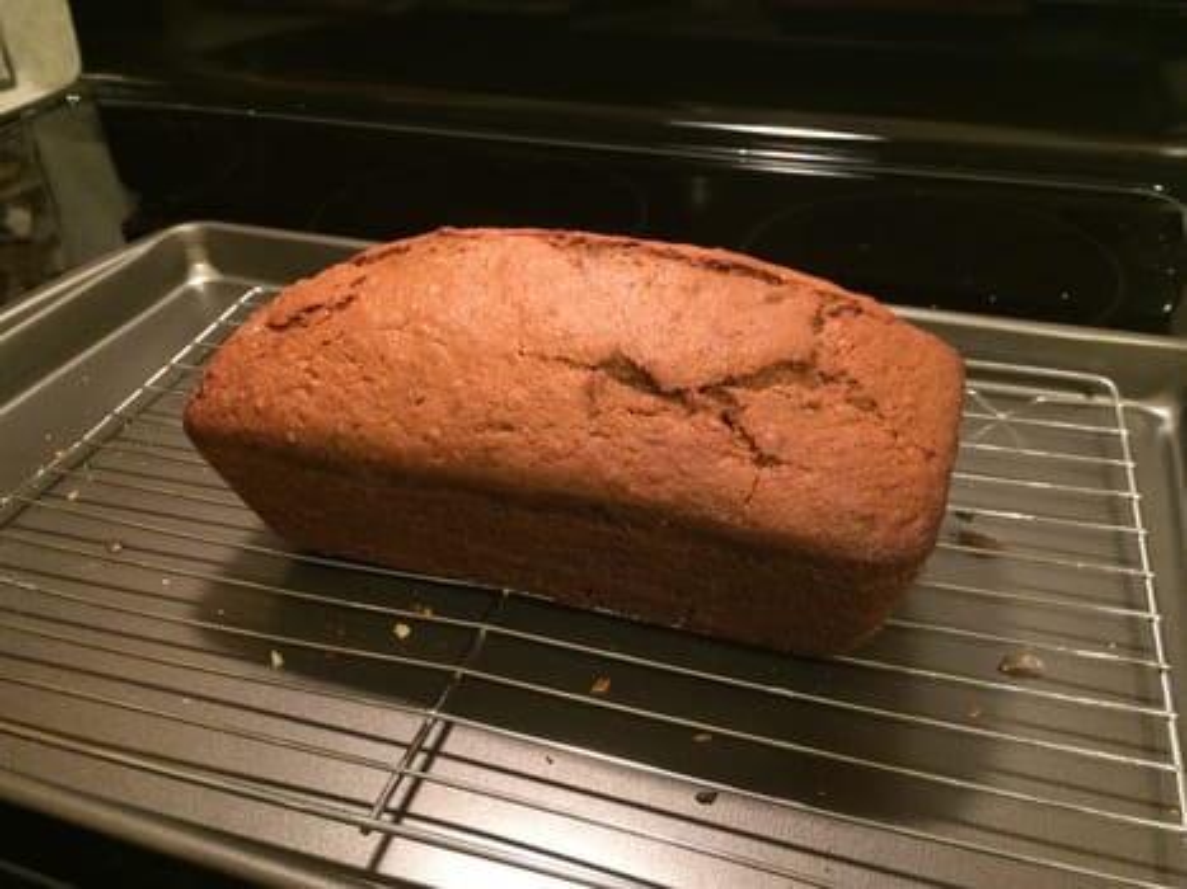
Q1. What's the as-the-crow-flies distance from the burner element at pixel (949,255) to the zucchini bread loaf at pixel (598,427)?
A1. approximately 239 mm

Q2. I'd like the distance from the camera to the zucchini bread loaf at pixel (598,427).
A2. approximately 504 mm

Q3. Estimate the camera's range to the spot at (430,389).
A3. approximately 517 mm

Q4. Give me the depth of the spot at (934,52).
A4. approximately 677 mm

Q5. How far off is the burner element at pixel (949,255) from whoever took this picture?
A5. approximately 673 mm

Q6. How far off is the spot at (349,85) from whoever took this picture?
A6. approximately 779 mm

